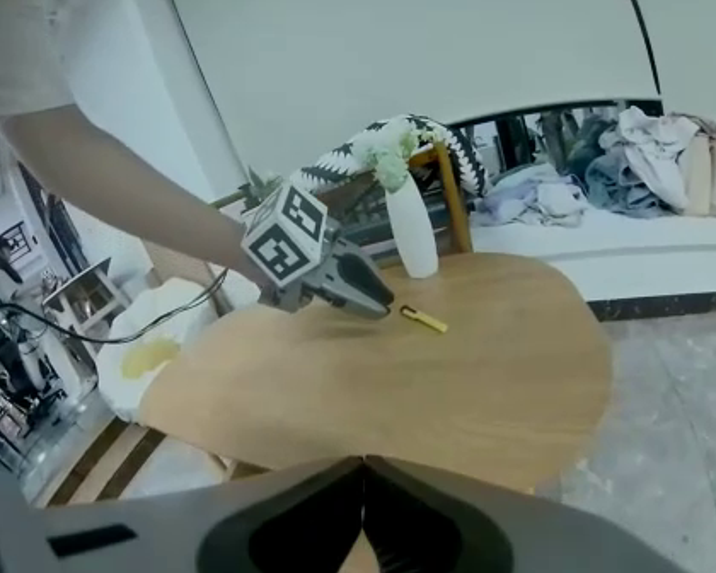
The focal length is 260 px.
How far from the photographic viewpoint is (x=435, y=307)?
0.404 m

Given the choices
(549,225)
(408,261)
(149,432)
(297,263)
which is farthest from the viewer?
(149,432)

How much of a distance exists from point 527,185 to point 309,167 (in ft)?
2.466

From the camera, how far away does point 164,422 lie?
0.396 m

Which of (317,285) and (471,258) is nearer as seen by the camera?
(317,285)

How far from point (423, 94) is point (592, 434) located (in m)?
1.046

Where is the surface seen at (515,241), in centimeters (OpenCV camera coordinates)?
(51.8, -16.4, 78.7)

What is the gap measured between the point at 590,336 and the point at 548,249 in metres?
0.626

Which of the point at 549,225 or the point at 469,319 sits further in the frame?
the point at 549,225

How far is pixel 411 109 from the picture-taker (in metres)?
0.863

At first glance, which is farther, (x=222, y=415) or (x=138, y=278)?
(x=138, y=278)

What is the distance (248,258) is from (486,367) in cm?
30.3

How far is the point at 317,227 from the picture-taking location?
0.932ft

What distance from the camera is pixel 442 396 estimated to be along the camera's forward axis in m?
0.247

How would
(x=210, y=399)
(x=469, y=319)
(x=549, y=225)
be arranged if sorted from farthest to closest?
(x=549, y=225) > (x=210, y=399) > (x=469, y=319)

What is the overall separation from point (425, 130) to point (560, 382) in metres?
0.518

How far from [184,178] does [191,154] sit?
0.474ft

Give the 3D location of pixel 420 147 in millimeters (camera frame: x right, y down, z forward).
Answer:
(123, -286, 503)

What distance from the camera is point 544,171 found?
2.766ft

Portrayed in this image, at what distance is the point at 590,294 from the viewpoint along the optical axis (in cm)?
72.1

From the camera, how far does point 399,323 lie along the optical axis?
404 mm

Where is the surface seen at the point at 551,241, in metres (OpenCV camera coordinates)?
(0.602, -0.162, 0.707)

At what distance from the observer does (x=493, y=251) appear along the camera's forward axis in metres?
0.838
